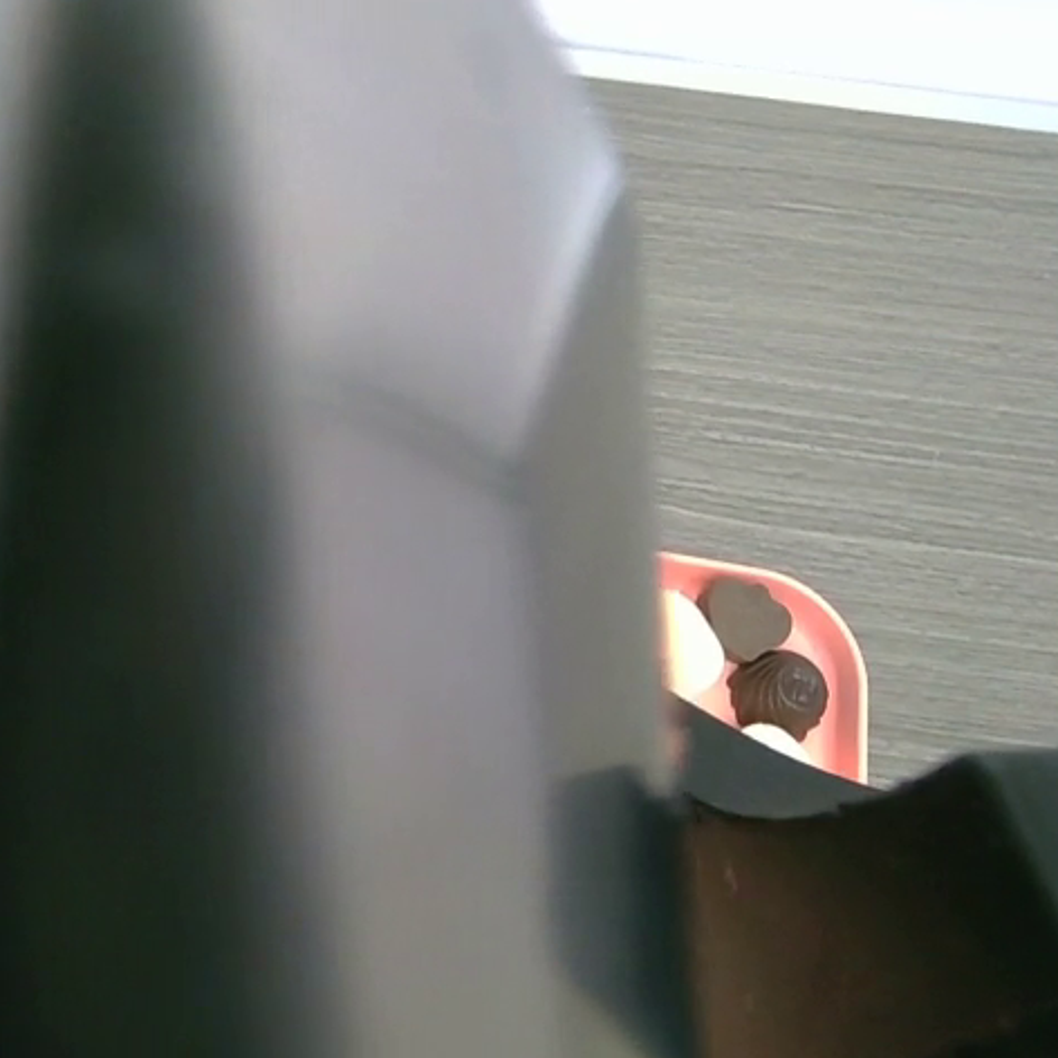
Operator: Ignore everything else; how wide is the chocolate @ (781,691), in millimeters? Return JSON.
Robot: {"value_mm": 28}
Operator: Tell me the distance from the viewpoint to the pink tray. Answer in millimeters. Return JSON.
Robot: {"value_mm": 263}
